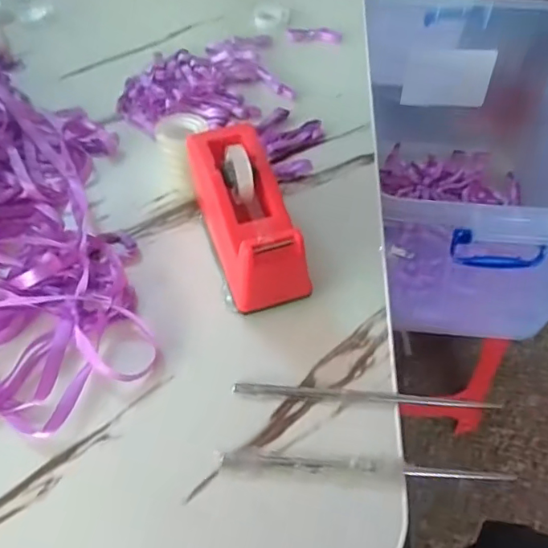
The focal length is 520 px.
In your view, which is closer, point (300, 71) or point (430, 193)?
point (300, 71)

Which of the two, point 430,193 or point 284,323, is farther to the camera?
point 430,193

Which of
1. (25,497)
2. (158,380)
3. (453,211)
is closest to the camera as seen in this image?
(25,497)

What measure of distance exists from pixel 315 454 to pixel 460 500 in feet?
2.53

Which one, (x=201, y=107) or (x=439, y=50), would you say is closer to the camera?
(x=201, y=107)

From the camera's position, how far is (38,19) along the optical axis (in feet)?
2.27

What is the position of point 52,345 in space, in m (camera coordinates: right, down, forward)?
(-0.158, 0.051, 0.370)

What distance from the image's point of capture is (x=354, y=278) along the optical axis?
16.94 inches

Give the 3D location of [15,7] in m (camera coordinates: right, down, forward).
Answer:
(-0.341, -0.352, 0.683)

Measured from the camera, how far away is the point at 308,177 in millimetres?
498

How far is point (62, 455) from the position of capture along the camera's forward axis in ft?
1.09

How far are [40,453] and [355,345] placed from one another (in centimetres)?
22.7

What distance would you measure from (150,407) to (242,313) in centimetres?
9.6

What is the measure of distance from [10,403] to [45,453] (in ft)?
0.16

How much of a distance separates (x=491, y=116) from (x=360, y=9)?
351 mm

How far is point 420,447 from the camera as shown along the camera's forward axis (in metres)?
1.03

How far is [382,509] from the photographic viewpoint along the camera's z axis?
31.4 centimetres

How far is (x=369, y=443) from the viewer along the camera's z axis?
34.0 cm

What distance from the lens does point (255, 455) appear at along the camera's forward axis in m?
0.33

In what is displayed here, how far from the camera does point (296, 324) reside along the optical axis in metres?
0.40

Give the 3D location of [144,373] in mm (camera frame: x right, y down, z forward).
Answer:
(-92, 71, 368)

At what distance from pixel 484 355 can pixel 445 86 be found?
0.46 meters

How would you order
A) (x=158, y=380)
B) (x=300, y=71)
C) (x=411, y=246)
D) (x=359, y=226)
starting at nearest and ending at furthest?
1. (x=158, y=380)
2. (x=359, y=226)
3. (x=300, y=71)
4. (x=411, y=246)
